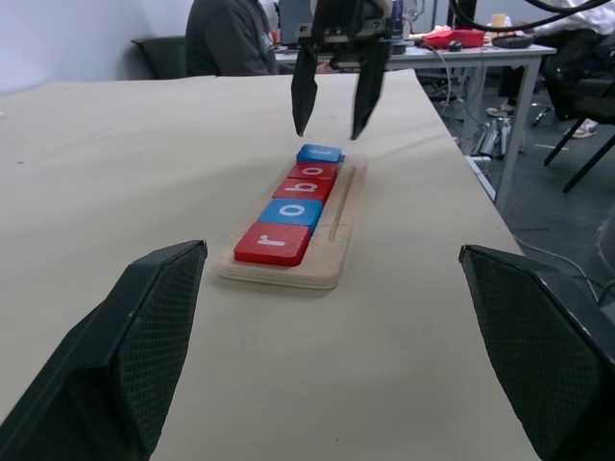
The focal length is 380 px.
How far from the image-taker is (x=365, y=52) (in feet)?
0.910

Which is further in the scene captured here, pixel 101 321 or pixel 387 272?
pixel 387 272

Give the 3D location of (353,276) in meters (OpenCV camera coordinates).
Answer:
(0.022, 0.020, 0.178)

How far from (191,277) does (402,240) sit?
13.7 centimetres

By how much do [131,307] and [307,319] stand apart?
0.099 m

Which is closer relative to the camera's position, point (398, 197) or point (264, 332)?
point (264, 332)

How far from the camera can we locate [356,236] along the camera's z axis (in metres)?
0.209

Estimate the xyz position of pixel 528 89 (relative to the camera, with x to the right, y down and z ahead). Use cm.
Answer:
(73.6, -48.1, 123.3)

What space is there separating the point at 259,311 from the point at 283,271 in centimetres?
2.2

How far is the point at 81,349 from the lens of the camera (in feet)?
0.189

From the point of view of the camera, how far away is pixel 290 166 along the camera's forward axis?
0.979ft

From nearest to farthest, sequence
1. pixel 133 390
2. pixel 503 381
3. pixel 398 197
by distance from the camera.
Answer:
pixel 133 390 < pixel 503 381 < pixel 398 197

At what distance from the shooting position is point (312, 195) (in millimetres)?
229

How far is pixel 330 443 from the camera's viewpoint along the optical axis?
0.343 feet

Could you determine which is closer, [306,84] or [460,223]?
[460,223]

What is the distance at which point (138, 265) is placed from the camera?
2.95 inches

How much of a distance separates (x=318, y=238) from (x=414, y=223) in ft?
0.207

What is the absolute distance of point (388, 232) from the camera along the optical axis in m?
0.210

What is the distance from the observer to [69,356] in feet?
0.187

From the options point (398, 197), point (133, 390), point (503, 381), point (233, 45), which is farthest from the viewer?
point (233, 45)

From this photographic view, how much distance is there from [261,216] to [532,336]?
15.4 centimetres

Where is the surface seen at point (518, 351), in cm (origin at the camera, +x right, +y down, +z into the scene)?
(4.3, 2.4, 7.5)

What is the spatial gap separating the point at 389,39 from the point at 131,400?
283 mm
